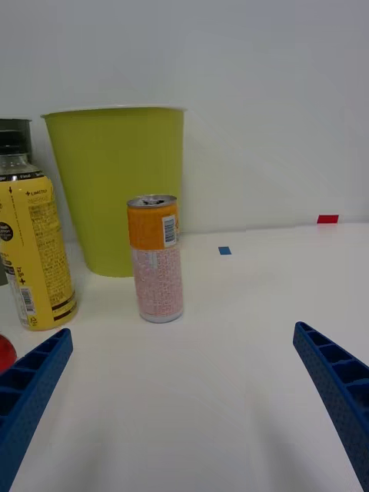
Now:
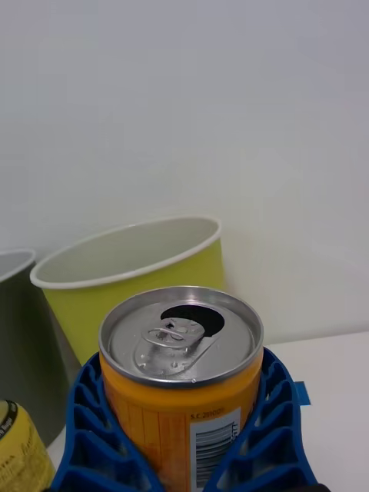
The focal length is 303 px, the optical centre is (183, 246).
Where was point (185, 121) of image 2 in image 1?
[165, 37]
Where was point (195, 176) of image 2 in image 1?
[166, 84]
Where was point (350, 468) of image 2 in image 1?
[250, 273]
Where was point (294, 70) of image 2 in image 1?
[247, 14]
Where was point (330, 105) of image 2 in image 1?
[268, 48]
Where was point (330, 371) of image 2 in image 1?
[246, 243]
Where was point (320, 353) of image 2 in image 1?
[241, 236]
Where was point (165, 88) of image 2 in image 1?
[153, 6]
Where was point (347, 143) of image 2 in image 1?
[276, 79]
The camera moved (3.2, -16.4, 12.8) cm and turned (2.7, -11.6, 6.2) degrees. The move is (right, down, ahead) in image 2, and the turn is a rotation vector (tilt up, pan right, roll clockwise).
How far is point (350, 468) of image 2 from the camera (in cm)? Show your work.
Match in image 1: (250, 273)
Lens distortion: small
Without the rotation = (250, 273) rotated by (-2.7, 11.6, -6.2) degrees = (322, 278)
Disparity in y = 278 - 468 = -190 px
Pixels from centre = 278 - 246 = 32 px
Depth = (focal length * move down - pixels from centre * move ahead) / disparity = (303 * (-16.4) - 32 * 12.8) / (-190) = (-4969.2 - 409.6) / (-190) = -5378.8 / (-190) = 28.3 cm
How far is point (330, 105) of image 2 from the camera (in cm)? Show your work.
Match in image 1: (268, 48)
Lens distortion: too large to triangulate
Estimated depth ≈ 35.6 cm
